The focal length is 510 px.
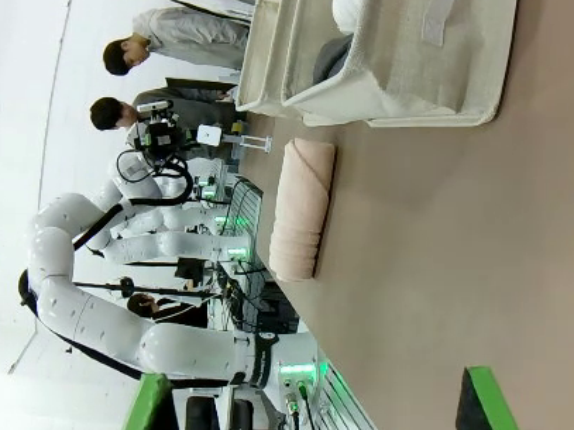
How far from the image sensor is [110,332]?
998 mm

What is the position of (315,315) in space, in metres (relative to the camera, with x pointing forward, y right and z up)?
(0.744, 0.041, -0.148)

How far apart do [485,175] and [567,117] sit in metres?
0.096

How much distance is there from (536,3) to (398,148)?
0.788ft

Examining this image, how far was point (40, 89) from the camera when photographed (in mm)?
4536

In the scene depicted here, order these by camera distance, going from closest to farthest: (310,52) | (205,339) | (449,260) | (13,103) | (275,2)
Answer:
1. (449,260)
2. (310,52)
3. (275,2)
4. (205,339)
5. (13,103)

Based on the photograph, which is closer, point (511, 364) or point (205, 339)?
point (511, 364)

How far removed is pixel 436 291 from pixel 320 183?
0.331m

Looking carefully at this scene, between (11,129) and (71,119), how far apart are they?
0.611m

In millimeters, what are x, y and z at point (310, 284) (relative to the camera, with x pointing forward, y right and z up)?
(786, 37, -107)

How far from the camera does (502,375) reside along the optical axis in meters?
0.328

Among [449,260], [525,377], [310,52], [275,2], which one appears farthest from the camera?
[275,2]

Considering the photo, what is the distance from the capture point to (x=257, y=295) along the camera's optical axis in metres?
2.284

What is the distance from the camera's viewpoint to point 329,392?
1.046 meters

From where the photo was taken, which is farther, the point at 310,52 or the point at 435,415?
the point at 310,52

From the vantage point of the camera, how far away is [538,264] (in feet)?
1.023

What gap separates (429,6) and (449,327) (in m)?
0.262

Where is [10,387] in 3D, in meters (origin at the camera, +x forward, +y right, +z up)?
(3.879, -2.475, -1.460)

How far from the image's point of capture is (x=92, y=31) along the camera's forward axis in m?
4.714

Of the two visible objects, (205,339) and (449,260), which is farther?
(205,339)

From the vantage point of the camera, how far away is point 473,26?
387 millimetres

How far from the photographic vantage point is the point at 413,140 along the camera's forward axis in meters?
0.519

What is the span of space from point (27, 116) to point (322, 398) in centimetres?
453.9
